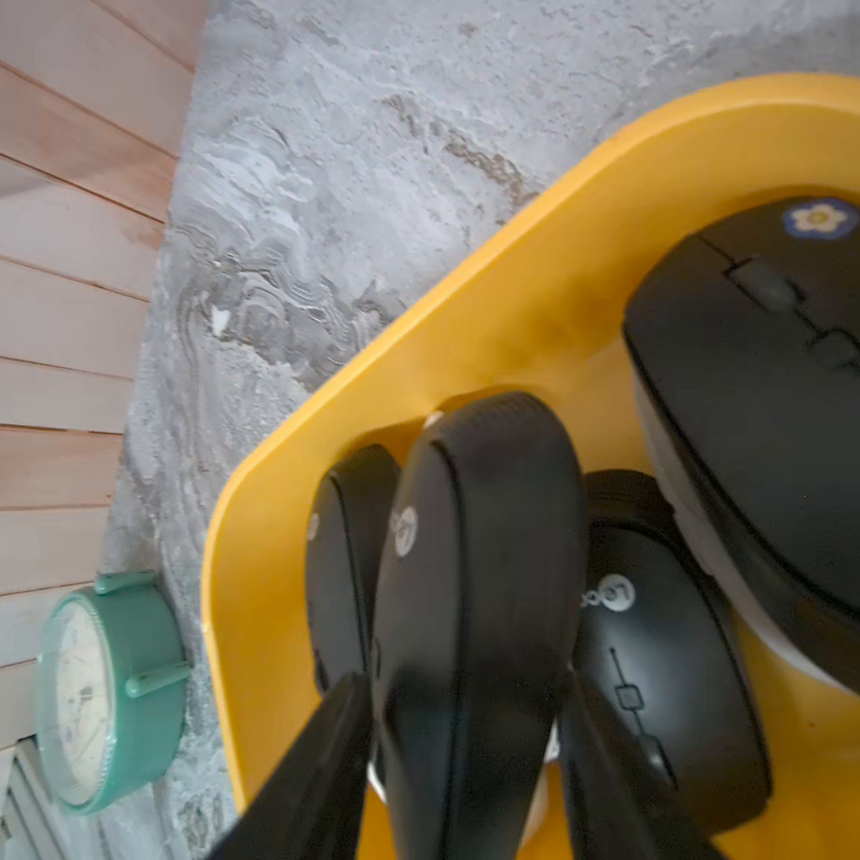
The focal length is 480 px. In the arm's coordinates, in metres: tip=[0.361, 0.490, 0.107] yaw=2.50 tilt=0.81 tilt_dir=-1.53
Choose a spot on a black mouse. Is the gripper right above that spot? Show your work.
Black mouse: pixel (478, 559)
Going straight down, the gripper lands at: (470, 697)
Error right in the picture ≈ 0.010 m
Error up in the picture ≈ 0.027 m
Picture right, in the arm's axes = (cos(yaw), sin(yaw)) = (cos(2.50), sin(2.50)) = (-0.801, 0.598)
Picture up, in the arm's axes = (-sin(yaw), cos(yaw)) = (-0.598, -0.801)
Move = error right × picture right + error up × picture up = 0.010 × (-0.801, 0.598) + 0.027 × (-0.598, -0.801) = (-0.024, -0.016) m
Goal = tip + move = (0.361, 0.490) + (-0.024, -0.016) = (0.337, 0.474) m
Distance to move = √((-0.024)² + (-0.016)²) = 0.029 m
Lined up (within 0.02 m)? 0.029 ≥ 0.02, so no
